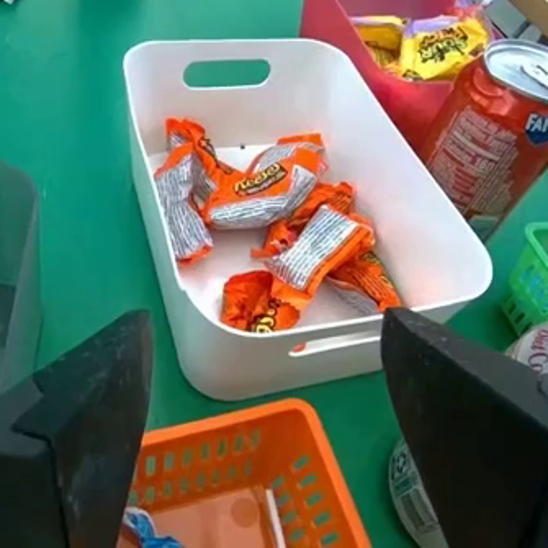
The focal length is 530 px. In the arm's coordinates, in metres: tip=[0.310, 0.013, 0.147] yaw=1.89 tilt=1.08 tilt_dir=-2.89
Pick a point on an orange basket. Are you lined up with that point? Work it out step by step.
Orange basket: at (218, 458)
Where the gripper would land if lowered vertically: (196, 528)
Offset right in the image ≈ 0.005 m
Offset up in the image ≈ 0.018 m
Image right, in the arm's axes = (cos(yaw), sin(yaw)) = (cos(1.89), sin(1.89)) = (-0.314, 0.949)
Image up, in the arm's axes = (-sin(yaw), cos(yaw)) = (-0.949, -0.314)
Move = offset right × image right + offset up × image up = 0.005 × (-0.314, 0.949) + 0.018 × (-0.949, -0.314) = (-0.019, -0.001) m
Target = tip + move = (0.310, 0.013) + (-0.019, -0.001) = (0.291, 0.012) m
Length of the move = √((-0.019)² + (-0.001)²) = 0.019 m
Lined up (within 0.02 m)? 0.019 < 0.02, so yes
